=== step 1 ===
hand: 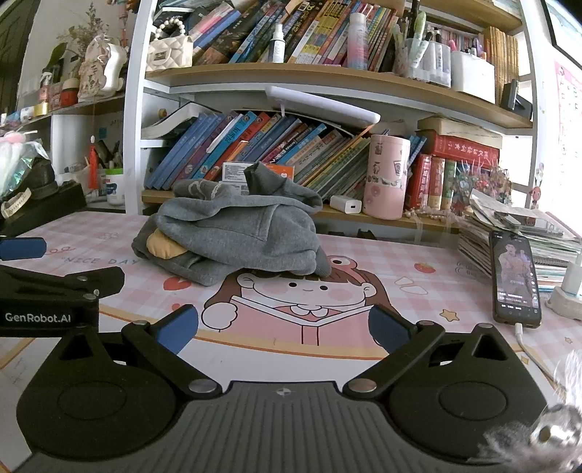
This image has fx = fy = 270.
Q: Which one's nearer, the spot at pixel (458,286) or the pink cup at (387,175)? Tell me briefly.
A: It looks like the spot at pixel (458,286) is nearer.
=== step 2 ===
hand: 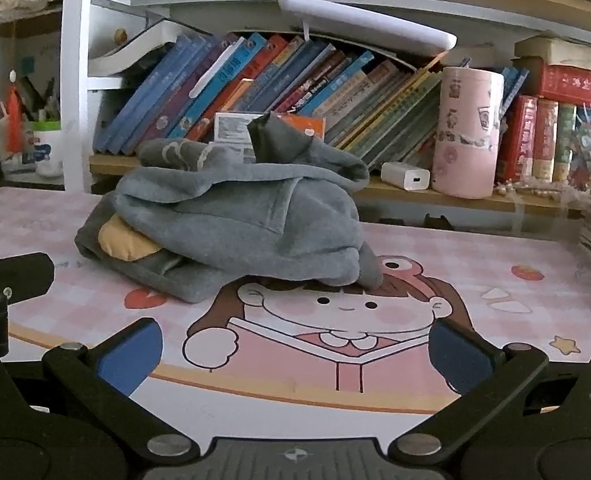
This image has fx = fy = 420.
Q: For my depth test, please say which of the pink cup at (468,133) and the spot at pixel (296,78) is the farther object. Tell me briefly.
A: The spot at pixel (296,78) is the farther one.
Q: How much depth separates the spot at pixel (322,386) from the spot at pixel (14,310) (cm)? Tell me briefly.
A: 3.8 centimetres farther.
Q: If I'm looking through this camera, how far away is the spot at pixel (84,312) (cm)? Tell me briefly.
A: Somewhere near 28.0 centimetres.
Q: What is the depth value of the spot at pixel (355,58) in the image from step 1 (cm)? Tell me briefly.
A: I'd say 45.1 centimetres.
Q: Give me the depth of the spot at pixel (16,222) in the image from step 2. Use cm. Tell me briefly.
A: 44.4 centimetres.
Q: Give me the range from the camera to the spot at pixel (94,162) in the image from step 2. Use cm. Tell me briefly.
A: Roughly 58.9 centimetres.
